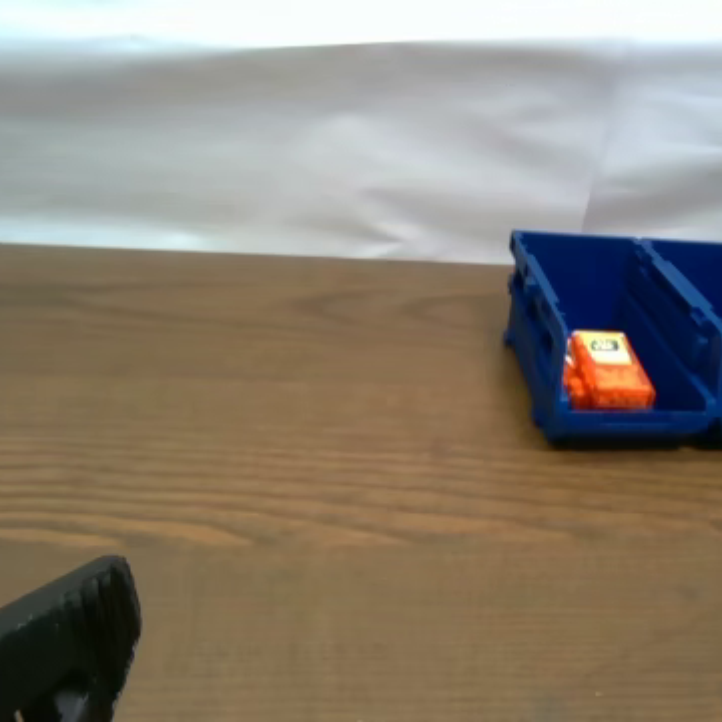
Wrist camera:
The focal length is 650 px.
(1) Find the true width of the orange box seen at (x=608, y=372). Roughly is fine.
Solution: 42 millimetres.
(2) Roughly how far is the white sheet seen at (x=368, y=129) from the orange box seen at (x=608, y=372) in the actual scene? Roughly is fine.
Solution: 309 millimetres.
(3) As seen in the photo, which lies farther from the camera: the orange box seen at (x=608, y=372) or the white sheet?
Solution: The white sheet.
